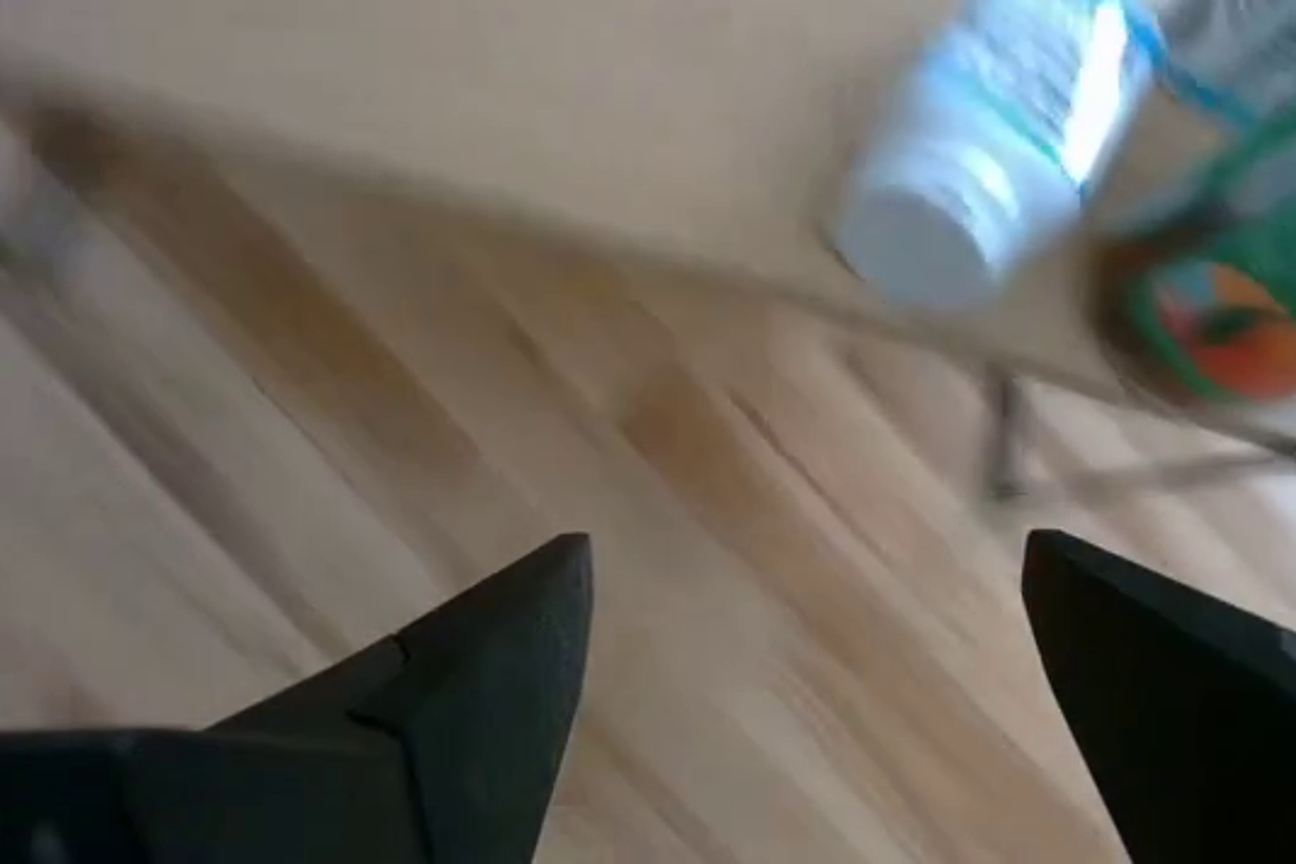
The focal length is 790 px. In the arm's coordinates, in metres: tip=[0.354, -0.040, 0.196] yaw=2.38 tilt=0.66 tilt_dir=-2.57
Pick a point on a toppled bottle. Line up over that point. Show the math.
Toppled bottle: pixel (986, 149)
Where the gripper would land: (678, 621)
Offset right in the picture ≈ 0.045 m
Offset up in the picture ≈ 0.089 m
Picture right, in the arm's axes = (cos(yaw), sin(yaw)) = (cos(2.38), sin(2.38)) = (-0.724, 0.690)
Picture up, in the arm's axes = (-sin(yaw), cos(yaw)) = (-0.690, -0.724)
Move = offset right × picture right + offset up × picture up = 0.045 × (-0.724, 0.690) + 0.089 × (-0.690, -0.724) = (-0.094, -0.033) m
New position = tip + move = (0.354, -0.040) + (-0.094, -0.033) = (0.260, -0.073) m
Distance to move = √((-0.094)² + (-0.033)²) = 0.100 m
Lined up already (within 0.02 m)? 0.100 ≥ 0.02, so no
